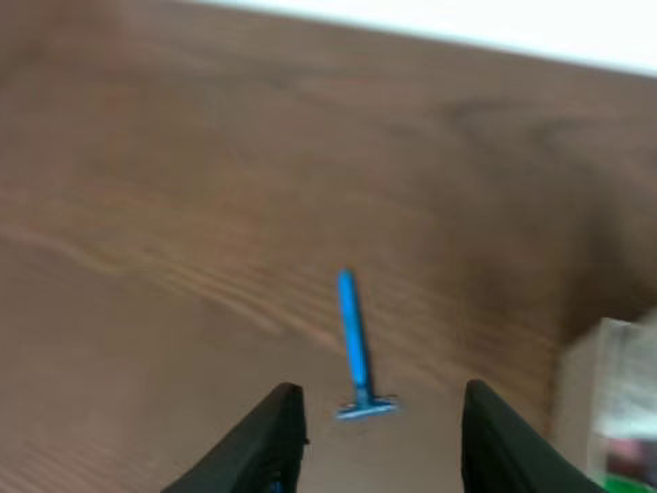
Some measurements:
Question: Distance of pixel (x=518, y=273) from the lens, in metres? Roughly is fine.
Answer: That's 0.34 m.

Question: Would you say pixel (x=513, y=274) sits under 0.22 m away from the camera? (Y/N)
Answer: N

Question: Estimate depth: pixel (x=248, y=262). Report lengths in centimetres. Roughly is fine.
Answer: 39 cm, roughly.

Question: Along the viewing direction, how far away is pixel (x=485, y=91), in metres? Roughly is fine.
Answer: 0.42 m or so.

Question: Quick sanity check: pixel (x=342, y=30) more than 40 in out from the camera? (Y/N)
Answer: N

